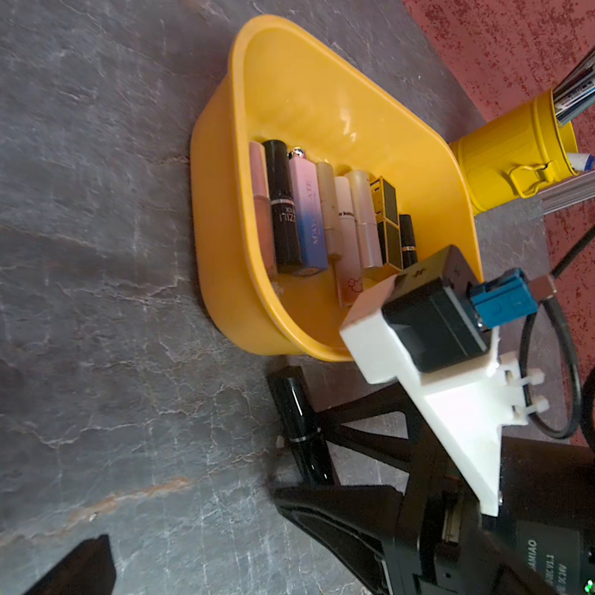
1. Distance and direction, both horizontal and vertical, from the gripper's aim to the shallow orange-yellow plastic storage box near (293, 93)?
0.2 in to the right and 4.1 in up.
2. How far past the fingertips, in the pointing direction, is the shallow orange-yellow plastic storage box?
8.1 in.
